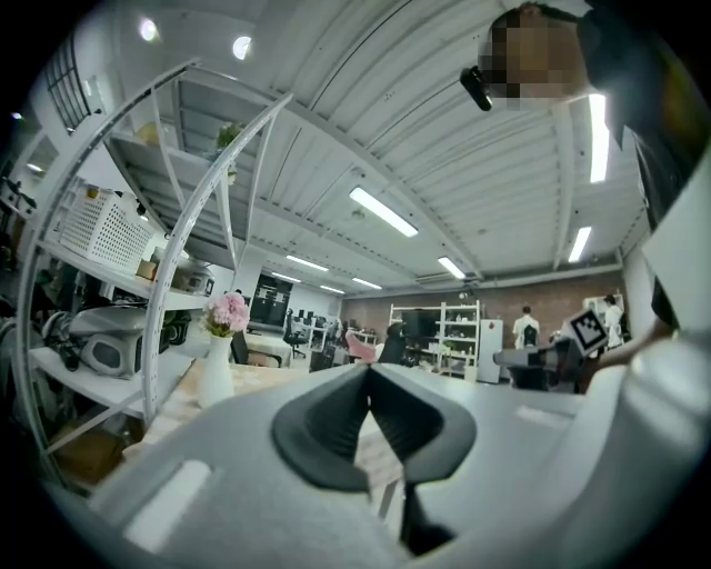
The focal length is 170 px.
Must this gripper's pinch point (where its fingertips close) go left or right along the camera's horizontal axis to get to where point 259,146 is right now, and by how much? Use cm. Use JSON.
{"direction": "left", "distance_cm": 58.0}

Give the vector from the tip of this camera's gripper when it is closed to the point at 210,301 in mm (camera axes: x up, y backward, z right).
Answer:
(2, -219, -391)

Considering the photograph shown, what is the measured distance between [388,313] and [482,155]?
493.6 cm

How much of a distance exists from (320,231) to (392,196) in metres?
1.685

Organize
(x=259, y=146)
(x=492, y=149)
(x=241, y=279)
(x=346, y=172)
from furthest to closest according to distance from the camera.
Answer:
(x=241, y=279), (x=346, y=172), (x=492, y=149), (x=259, y=146)

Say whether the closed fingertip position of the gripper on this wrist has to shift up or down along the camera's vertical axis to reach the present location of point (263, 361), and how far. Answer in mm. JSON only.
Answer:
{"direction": "down", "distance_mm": 834}

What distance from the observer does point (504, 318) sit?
3.598 m

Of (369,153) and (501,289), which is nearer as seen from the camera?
(369,153)

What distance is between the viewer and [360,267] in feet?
17.148

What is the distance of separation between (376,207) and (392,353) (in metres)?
1.736

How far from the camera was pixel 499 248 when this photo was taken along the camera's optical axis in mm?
2977

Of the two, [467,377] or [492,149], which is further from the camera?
[467,377]

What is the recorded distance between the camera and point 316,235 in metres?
3.285

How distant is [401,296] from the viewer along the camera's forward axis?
5.760 m

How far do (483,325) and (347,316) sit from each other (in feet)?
14.214

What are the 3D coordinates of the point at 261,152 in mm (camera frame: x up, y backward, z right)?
(723, -719, -580)

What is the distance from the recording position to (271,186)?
2302 millimetres

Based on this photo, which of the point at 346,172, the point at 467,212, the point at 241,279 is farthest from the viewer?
the point at 241,279

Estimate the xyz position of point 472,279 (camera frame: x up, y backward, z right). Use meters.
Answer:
(0.040, -4.267, 3.051)

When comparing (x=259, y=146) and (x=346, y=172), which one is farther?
(x=346, y=172)

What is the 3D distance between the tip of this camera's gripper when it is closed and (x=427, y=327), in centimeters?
510.6

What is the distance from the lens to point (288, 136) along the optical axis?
1.483 metres

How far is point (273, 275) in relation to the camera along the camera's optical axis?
488.8 centimetres

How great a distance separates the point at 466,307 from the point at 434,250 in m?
1.849

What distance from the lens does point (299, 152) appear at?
171.9cm

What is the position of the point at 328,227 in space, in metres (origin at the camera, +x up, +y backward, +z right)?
(1.108, -3.319, -0.747)

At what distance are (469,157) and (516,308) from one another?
402.6 cm
